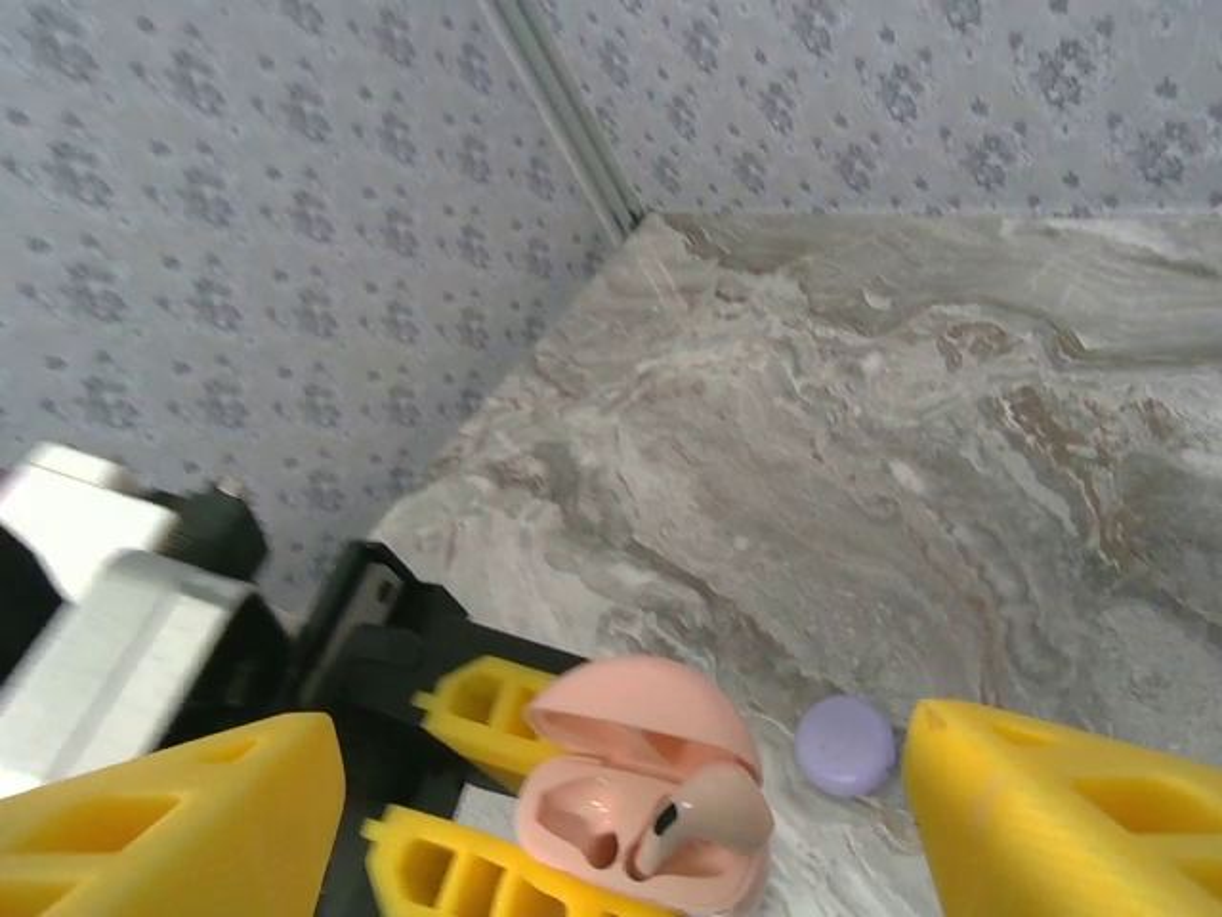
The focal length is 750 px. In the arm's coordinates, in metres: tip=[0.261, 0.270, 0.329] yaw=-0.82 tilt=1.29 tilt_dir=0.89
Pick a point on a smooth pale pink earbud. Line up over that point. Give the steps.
Smooth pale pink earbud: at (718, 807)
Going straight down, the gripper lands at: (757, 864)
Offset right in the picture ≈ -0.002 m
Offset up in the picture ≈ 0.008 m
Picture right, in the arm's axes = (cos(yaw), sin(yaw)) = (cos(-0.82), sin(-0.82)) = (0.682, -0.731)
Picture up, in the arm's axes = (-sin(yaw), cos(yaw)) = (0.731, 0.682)
Move = offset right × picture right + offset up × picture up = -0.002 × (0.682, -0.731) + 0.008 × (0.731, 0.682) = (0.004, 0.007) m
New position = tip + move = (0.261, 0.270) + (0.004, 0.007) = (0.265, 0.277) m
Distance to move = √(0.004² + 0.007²) = 0.008 m
Lined up before the move (within 0.02 m)? 0.008 < 0.02, so yes
